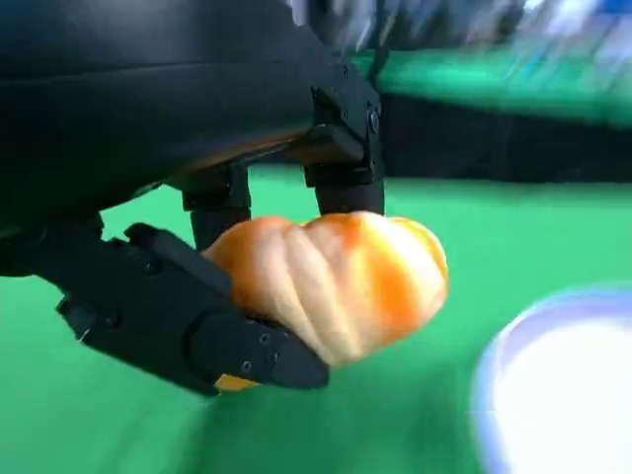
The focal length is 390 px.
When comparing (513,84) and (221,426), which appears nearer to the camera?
(221,426)

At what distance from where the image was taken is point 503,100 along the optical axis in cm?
70.0

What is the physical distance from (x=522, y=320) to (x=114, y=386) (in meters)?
0.219

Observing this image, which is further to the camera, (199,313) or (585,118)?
(585,118)

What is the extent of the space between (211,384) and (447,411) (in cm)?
13.2

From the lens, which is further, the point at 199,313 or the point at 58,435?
the point at 58,435

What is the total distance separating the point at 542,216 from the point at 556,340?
0.700ft

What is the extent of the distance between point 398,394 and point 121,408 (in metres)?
0.137

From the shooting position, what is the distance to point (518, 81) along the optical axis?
695 mm

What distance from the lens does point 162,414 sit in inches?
7.34

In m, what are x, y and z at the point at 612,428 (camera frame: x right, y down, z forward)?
(0.127, 0.083, 0.167)

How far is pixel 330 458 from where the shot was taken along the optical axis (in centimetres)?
16.4

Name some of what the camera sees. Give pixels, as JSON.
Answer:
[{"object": "bread roll", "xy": [341, 280]}]

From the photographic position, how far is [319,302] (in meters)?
0.119

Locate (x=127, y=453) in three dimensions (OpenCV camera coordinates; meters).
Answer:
(-0.085, 0.095, 0.168)

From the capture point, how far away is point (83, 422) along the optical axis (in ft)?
0.600

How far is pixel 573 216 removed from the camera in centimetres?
38.7

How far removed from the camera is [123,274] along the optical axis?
0.079m
